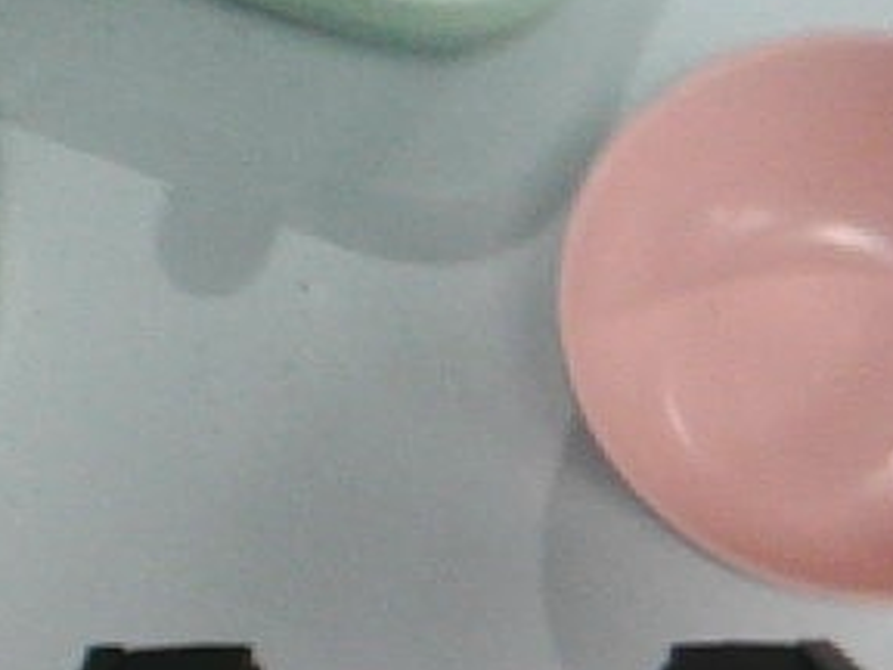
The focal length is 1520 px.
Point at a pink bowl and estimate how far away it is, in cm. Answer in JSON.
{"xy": [875, 308], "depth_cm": 37.5}
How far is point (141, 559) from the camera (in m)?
0.368
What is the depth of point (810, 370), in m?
0.372
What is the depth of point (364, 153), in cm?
40.5
